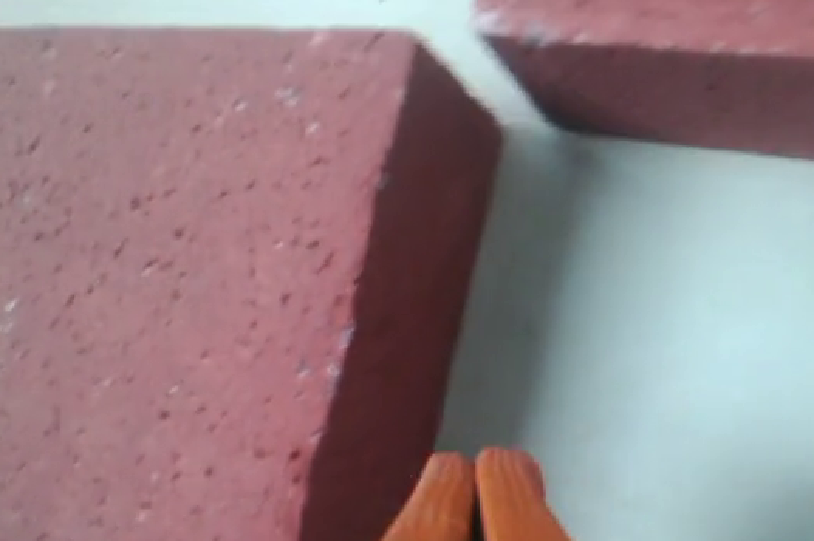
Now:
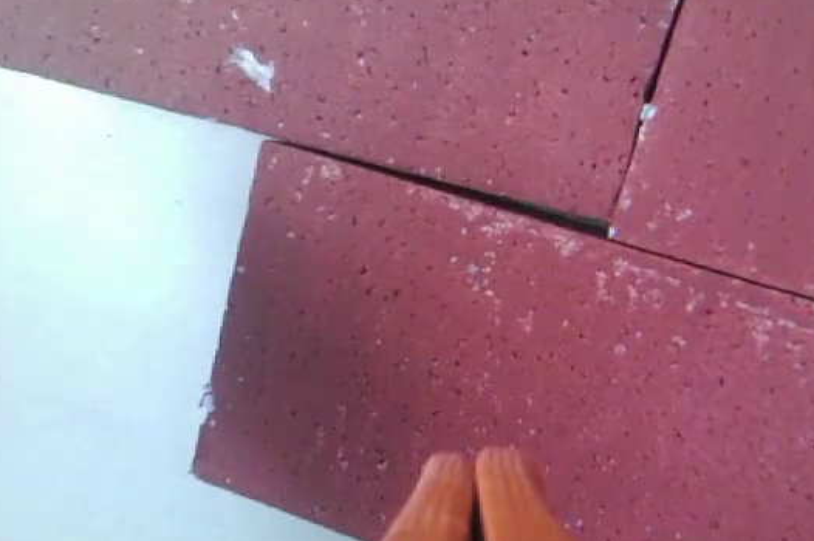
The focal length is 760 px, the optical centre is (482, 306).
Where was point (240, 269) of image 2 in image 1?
out of view
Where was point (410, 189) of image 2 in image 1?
out of view
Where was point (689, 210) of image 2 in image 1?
out of view
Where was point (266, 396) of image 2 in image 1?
out of view
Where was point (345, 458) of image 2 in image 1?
out of view
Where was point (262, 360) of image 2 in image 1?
out of view
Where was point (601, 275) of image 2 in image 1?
out of view
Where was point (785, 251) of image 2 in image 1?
out of view
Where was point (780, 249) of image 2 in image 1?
out of view
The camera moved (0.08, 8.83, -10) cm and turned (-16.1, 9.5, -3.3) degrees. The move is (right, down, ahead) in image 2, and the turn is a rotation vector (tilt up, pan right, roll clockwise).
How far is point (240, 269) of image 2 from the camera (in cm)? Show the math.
Match in image 1: out of view, so can't triangulate
Depth ≈ 25.0 cm
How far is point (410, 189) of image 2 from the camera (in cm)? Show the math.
Match in image 1: out of view, so can't triangulate
Depth ≈ 23.3 cm
